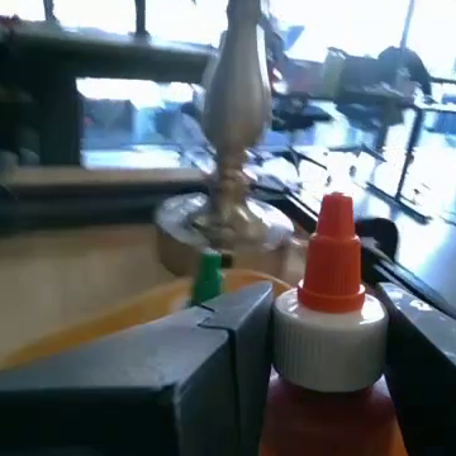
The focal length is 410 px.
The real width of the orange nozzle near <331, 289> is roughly 0.012 m.
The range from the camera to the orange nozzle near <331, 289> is 0.091 m.
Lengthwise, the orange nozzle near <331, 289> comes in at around 0.027 m.
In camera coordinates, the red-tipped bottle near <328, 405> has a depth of 0.088 m.
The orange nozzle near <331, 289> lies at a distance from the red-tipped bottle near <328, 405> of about 0.025 m.
